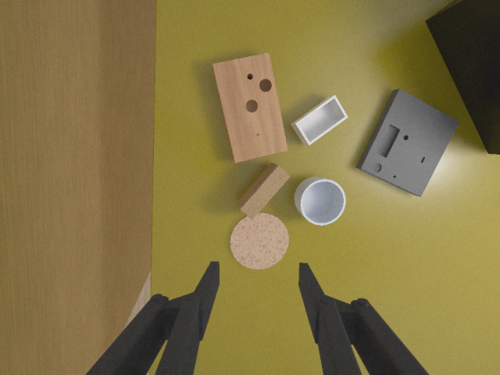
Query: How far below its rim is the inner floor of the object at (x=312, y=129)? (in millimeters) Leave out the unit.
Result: 23
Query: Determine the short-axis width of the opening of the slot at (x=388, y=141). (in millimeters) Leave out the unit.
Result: 20
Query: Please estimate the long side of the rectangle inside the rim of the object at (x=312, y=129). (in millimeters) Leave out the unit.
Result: 67
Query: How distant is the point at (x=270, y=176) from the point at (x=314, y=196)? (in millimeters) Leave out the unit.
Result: 104
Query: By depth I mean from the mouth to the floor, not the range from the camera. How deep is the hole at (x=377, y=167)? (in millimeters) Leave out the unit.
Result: 4
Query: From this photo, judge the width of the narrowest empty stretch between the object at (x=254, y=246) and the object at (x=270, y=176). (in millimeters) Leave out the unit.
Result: 5
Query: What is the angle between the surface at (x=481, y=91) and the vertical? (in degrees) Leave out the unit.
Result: 0
